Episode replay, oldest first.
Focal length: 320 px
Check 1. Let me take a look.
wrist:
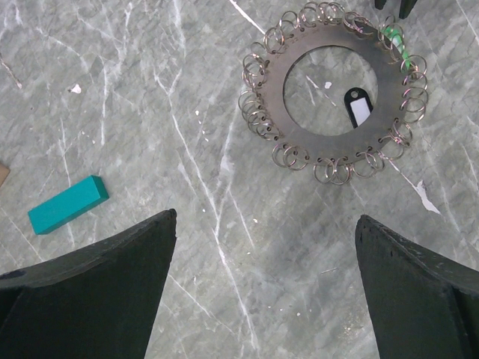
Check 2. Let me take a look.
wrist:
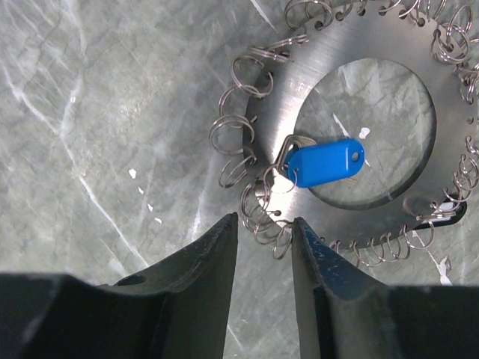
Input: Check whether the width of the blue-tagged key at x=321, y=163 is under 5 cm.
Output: Yes
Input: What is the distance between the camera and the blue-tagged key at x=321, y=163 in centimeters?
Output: 17.6 cm
